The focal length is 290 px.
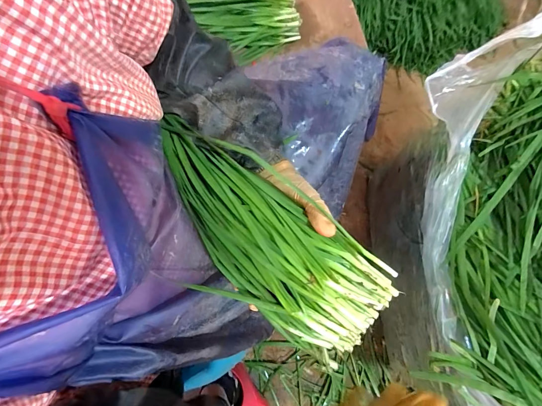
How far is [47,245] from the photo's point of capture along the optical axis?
0.17 meters

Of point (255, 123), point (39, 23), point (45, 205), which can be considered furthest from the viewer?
point (255, 123)

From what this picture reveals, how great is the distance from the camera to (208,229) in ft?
1.05

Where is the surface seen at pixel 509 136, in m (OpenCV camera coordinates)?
(0.376, -0.105, 0.454)

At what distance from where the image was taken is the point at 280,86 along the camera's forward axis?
40.6cm

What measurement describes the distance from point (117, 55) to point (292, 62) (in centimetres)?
28.7

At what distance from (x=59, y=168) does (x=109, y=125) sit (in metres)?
0.06

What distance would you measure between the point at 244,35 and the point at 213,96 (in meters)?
0.33

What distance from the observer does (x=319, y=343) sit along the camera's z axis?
11.64 inches

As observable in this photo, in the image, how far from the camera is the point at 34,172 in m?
0.16

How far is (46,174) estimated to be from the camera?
159 millimetres

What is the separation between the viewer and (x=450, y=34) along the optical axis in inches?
38.86

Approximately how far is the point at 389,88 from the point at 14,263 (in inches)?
43.92

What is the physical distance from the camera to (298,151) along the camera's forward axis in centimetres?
41.6

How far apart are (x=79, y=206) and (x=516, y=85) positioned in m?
0.64

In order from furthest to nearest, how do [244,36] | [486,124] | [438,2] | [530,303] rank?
[438,2], [244,36], [486,124], [530,303]

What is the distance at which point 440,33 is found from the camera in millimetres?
975

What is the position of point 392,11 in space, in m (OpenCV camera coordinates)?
(0.415, -0.654, 0.983)

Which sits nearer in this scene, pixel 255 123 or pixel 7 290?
pixel 7 290

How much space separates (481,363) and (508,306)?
87 mm

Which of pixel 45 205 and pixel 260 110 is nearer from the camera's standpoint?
pixel 45 205

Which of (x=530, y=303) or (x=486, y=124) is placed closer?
(x=530, y=303)

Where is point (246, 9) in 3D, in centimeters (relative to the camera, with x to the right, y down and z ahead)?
(-4.8, -38.2, 56.8)
